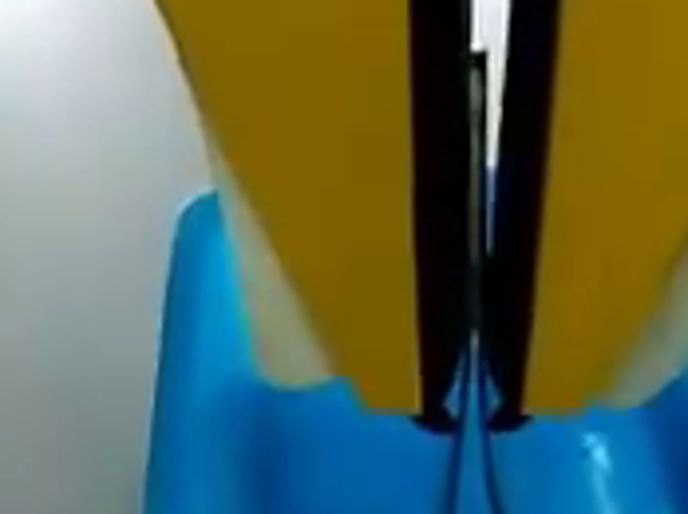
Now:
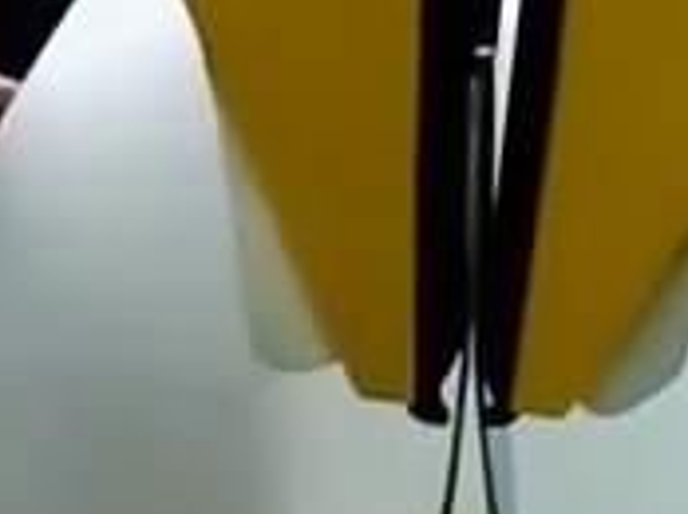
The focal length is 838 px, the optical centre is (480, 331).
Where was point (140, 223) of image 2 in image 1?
out of view
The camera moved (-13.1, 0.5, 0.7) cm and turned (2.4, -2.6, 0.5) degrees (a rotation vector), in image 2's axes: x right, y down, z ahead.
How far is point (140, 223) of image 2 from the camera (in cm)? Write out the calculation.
In image 1: out of view, so can't triangulate
Depth by eye ≈ 23.1 cm
